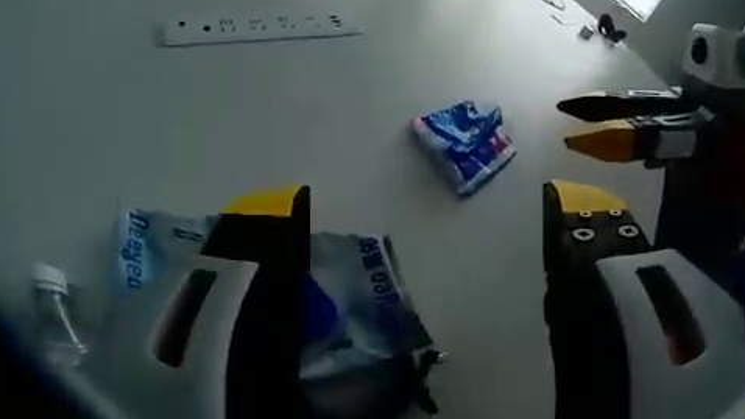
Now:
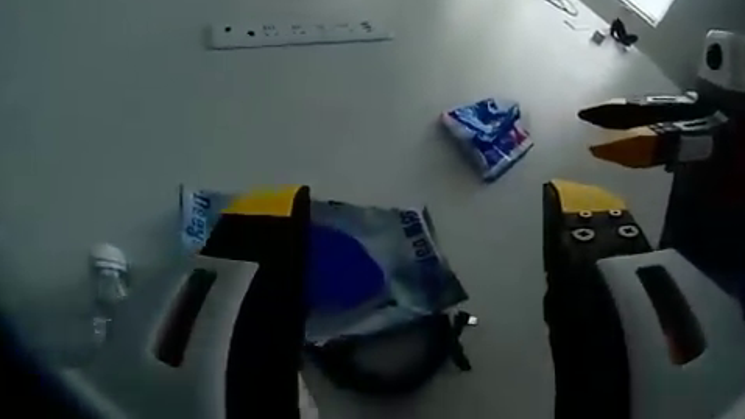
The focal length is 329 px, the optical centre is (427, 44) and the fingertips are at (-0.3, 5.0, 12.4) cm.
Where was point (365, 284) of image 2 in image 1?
[317, 320]
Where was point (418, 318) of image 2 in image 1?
[375, 362]
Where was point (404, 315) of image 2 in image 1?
[359, 359]
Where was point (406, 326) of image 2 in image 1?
[361, 371]
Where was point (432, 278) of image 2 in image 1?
[391, 318]
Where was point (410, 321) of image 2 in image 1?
[366, 366]
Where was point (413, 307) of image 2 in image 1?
[370, 350]
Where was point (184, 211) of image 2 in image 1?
[120, 232]
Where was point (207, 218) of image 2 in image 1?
[145, 240]
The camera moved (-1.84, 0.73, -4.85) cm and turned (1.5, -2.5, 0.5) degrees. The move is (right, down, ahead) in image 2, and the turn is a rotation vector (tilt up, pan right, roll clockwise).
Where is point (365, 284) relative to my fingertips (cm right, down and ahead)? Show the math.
In image 1: (317, 320)
Lens distortion: too large to triangulate
Depth ~ 19.7 cm
Right of the camera ~ -4.7 cm
Down from the camera ~ 18.2 cm
From the fingertips = (right, down, depth) - fingertips = (-4.7, 18.2, 19.7) - (-0.3, 5.0, 12.4) = (-4.4, 13.2, 7.3) cm
Is that point where the fingertips would close? no
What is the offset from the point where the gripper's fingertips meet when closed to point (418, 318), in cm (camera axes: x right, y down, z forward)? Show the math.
In image 1: (375, 362)
Lens distortion: too large to triangulate
Depth ~ 17.7 cm
Right of the camera ~ -0.6 cm
Down from the camera ~ 20.0 cm
From the fingertips = (right, down, depth) - fingertips = (-0.6, 20.0, 17.7) - (-0.3, 5.0, 12.4) = (-0.3, 15.0, 5.3) cm
Is that point where the fingertips would close? no
